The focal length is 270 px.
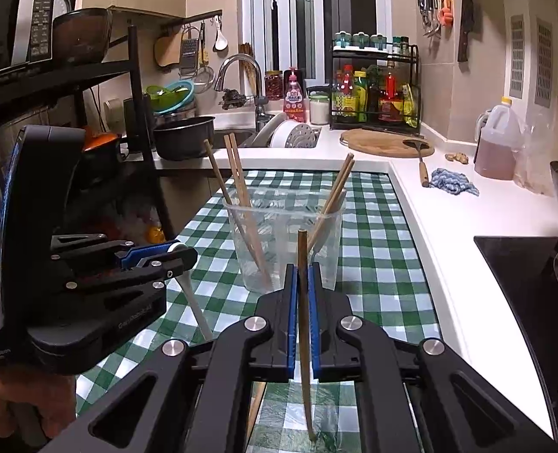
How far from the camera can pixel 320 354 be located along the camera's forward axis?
72 millimetres

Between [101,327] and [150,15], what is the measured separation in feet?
4.611

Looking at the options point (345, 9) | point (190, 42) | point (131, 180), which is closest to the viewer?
point (131, 180)

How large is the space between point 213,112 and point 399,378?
4.845 feet

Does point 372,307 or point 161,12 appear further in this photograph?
point 161,12

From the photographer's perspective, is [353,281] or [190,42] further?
[190,42]

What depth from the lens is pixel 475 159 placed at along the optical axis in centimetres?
67.4

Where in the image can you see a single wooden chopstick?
(304, 336)

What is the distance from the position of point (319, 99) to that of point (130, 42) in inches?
34.05

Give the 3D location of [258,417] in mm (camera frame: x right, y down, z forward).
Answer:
(-27, 211, 236)

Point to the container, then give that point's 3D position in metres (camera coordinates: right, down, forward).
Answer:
(285, 241), at (0.008, 0.019, 0.339)

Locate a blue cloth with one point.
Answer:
[453,182]

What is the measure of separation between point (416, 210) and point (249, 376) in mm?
493

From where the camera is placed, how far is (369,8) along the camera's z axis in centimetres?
93.2

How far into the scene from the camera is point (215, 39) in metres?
1.099

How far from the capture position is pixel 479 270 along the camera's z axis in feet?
1.020

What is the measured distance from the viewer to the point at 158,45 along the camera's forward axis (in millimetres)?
1125

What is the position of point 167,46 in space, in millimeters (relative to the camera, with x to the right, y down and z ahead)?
(-647, -974, 1130)

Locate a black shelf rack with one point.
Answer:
[43,77]

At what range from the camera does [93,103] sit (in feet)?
2.701

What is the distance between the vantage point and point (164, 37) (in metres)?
1.103
